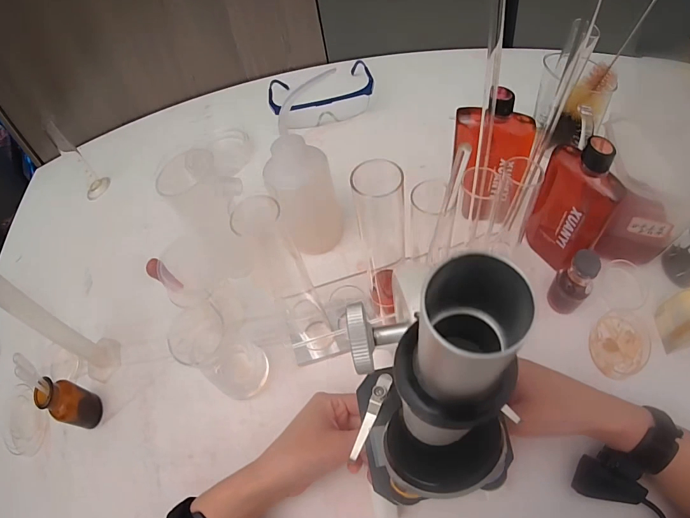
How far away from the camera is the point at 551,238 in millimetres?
347

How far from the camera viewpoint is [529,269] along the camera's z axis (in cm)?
37.0

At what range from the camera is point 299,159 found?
338 millimetres

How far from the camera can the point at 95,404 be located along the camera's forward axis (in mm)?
341

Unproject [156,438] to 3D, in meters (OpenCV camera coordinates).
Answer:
(-0.187, 0.169, 0.321)

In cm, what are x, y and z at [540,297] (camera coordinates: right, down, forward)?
(19.5, 3.5, 35.4)

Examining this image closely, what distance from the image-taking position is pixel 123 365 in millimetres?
371

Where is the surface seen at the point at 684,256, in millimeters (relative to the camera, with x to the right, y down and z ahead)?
(397, -15, 332)

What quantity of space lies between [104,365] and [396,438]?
1.181 feet

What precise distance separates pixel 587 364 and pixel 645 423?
0.363 feet

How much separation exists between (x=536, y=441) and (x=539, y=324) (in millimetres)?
121

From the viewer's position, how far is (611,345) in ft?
1.017

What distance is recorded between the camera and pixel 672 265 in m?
0.332

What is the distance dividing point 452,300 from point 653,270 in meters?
0.247

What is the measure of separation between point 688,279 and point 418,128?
1.350ft

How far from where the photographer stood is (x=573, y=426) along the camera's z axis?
0.213 meters

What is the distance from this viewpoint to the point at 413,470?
160 millimetres
